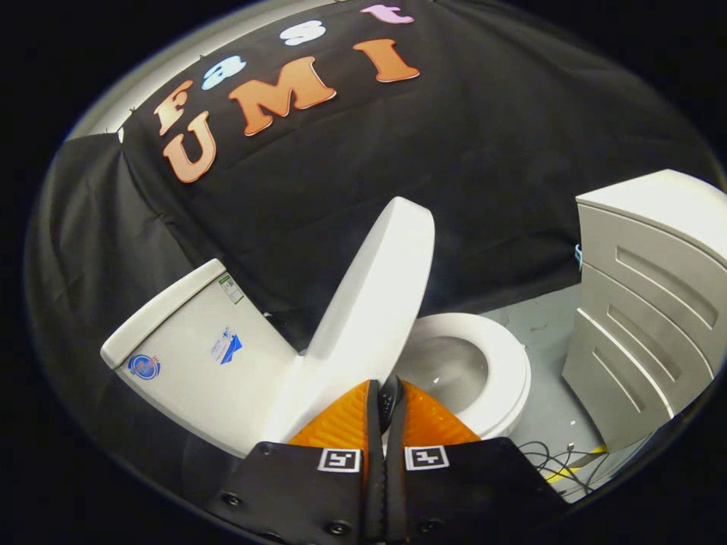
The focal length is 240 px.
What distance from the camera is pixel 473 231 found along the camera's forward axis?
1.009 m

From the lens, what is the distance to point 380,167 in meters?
0.904

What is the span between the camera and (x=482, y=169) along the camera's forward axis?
85.1cm

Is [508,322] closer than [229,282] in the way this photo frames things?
No

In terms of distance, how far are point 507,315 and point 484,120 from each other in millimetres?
1086

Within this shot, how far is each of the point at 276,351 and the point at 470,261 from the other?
0.947m

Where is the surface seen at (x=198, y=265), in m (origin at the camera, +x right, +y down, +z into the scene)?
(-1.037, -0.056, 1.261)

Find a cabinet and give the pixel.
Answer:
(649, 303)

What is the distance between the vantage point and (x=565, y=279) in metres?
1.001

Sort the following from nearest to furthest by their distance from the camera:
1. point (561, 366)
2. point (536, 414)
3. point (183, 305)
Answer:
point (183, 305) < point (536, 414) < point (561, 366)

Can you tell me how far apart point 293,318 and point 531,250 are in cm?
137.9

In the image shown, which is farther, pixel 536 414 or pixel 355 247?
pixel 355 247

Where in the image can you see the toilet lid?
(376, 288)

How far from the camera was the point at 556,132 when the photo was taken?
0.657 metres

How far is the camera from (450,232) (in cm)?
102.6

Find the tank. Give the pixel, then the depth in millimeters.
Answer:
(195, 355), 364 millimeters

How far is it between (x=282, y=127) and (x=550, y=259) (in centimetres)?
147.2

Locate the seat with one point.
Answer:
[497,364]

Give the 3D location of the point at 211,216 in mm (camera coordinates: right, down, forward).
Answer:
(-816, -344, 1081)

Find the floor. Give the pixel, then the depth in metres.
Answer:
(550, 333), 0.797 metres

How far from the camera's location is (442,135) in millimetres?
798

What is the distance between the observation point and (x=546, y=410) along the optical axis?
1.506 ft
